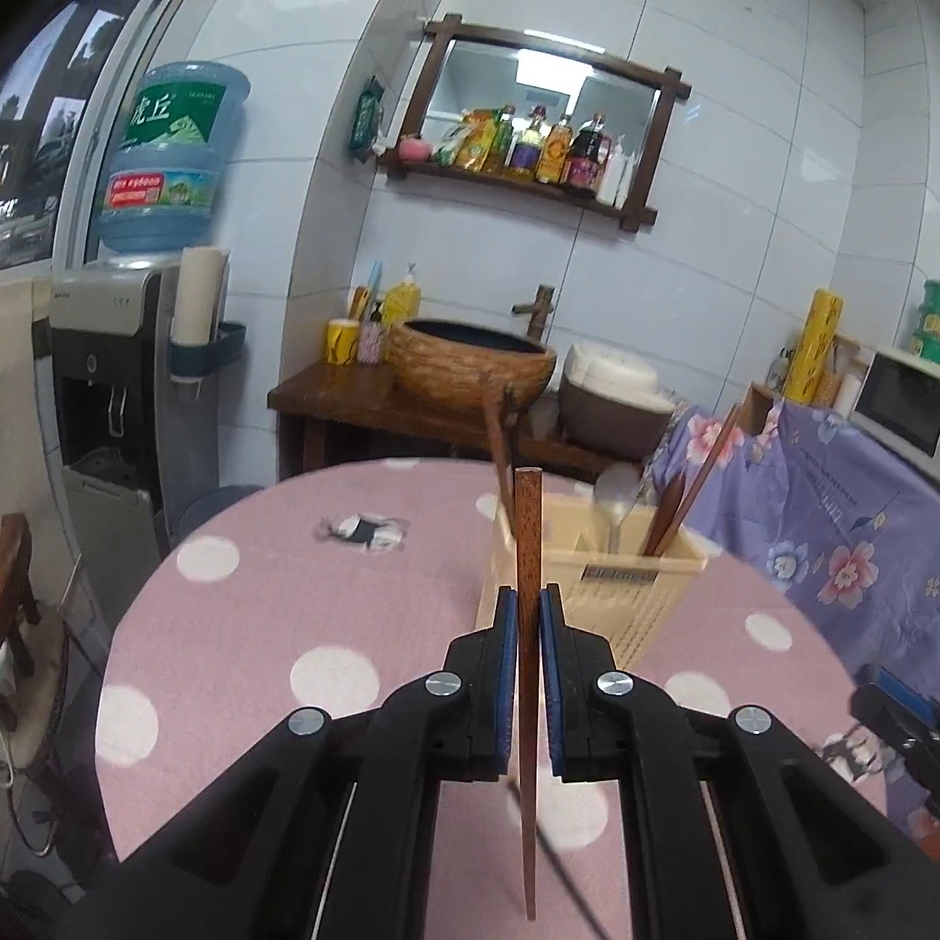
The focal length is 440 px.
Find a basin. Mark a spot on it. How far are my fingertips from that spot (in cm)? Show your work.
Where the fingertips would meet: pixel (528, 600), depth ~ 13.1 cm
Basin: pixel (441, 360), depth ~ 82.5 cm
Forward = object depth - fingertip depth = 82.5 - 13.1 = 69.4 cm
Right of the fingertips ~ -17.0 cm
Down from the fingertips ~ -27.6 cm
Distance = sqrt(forward**2 + right**2 + down**2) = sqrt(69.4**2 + (-17.0)**2 + (-27.6)**2) = 76.6 cm
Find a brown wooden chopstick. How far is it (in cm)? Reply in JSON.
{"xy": [727, 429], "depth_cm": 32.7}
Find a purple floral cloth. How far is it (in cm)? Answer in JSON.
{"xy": [862, 547], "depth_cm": 75.2}
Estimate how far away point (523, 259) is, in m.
1.13
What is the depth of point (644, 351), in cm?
127.4
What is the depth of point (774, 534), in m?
1.01
